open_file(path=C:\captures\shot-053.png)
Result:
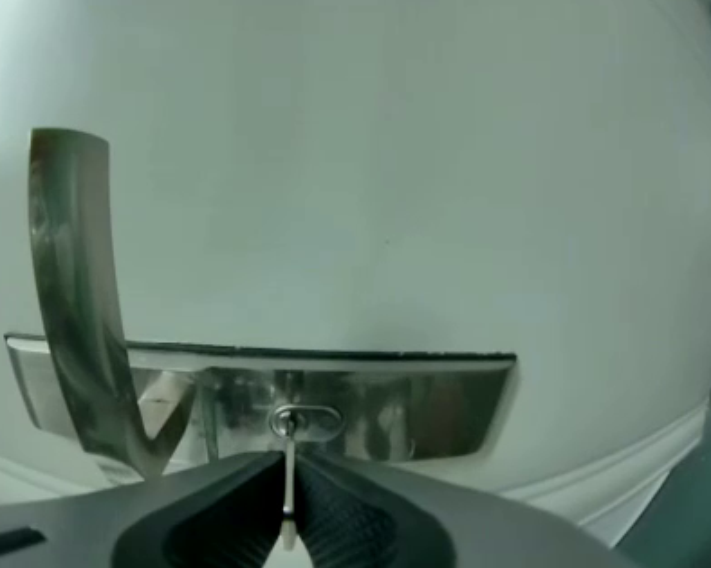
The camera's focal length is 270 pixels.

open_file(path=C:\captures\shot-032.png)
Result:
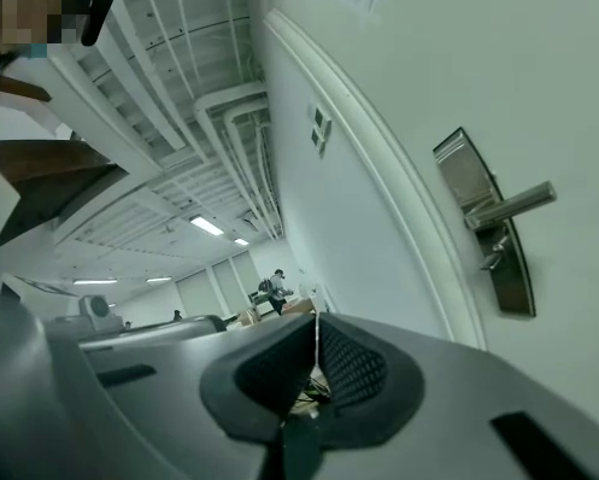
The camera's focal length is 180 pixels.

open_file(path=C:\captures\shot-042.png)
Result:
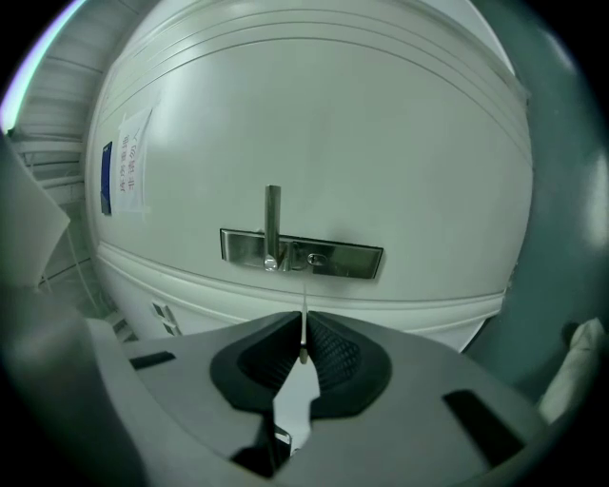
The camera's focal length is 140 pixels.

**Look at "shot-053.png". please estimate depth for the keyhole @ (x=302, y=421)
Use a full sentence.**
The photo places the keyhole @ (x=302, y=421) at a depth of 13.1 cm.

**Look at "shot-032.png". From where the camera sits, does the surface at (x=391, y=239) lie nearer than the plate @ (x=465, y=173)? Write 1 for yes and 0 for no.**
0

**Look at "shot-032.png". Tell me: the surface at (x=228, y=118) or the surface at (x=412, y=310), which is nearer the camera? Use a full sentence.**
Comparing how far the surface at (x=228, y=118) and the surface at (x=412, y=310) are from the camera, the nearer is the surface at (x=412, y=310).

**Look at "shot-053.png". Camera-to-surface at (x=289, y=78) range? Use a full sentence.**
From where the picture was taken, the surface at (x=289, y=78) is about 10.7 cm away.

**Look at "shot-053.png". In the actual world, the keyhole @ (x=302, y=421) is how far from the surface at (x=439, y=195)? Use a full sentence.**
The keyhole @ (x=302, y=421) and the surface at (x=439, y=195) sit about 13.2 cm from each other.

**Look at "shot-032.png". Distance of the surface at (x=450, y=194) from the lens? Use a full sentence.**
The range from the camera to the surface at (x=450, y=194) is 24.2 cm.

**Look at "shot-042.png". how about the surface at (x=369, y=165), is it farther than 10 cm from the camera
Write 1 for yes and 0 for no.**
1

